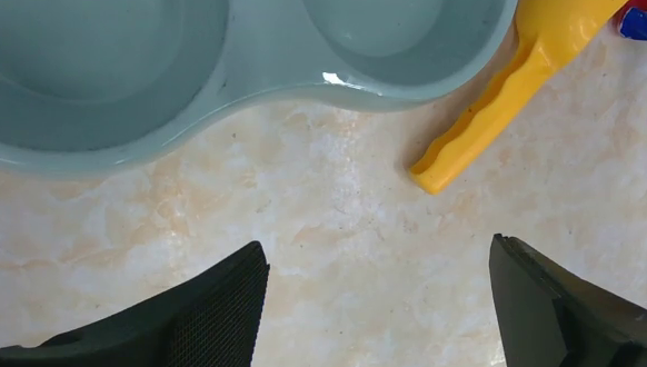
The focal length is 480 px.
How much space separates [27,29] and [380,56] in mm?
169

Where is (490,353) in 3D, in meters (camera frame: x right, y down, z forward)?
(0.139, 0.141, 0.383)

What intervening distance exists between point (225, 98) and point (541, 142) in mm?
247

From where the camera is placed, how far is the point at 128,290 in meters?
0.27

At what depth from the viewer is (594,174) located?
0.38m

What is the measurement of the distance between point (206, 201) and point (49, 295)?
0.292 ft

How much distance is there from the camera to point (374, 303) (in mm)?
330

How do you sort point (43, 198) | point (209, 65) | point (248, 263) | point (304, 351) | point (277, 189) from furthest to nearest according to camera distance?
point (304, 351) → point (277, 189) → point (43, 198) → point (209, 65) → point (248, 263)

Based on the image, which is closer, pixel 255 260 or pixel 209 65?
pixel 255 260

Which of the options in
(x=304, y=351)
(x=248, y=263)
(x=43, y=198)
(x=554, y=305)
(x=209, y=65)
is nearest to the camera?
(x=554, y=305)

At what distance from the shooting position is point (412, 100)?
24.7 cm

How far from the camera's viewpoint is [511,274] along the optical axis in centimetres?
12.2

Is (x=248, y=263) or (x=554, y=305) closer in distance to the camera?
(x=554, y=305)

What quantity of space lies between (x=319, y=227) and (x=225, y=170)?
6.8 cm

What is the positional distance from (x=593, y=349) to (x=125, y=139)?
0.620 feet

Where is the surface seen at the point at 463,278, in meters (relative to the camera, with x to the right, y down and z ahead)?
(0.106, 0.072, 0.353)

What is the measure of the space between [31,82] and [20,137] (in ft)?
0.14

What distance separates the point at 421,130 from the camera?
310mm

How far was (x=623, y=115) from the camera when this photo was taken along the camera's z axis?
1.216 feet

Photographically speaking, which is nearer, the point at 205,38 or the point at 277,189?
the point at 205,38

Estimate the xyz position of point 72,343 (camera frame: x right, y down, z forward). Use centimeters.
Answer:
(-3.7, 2.4, 7.5)

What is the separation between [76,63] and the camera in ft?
0.77

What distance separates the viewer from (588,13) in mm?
264
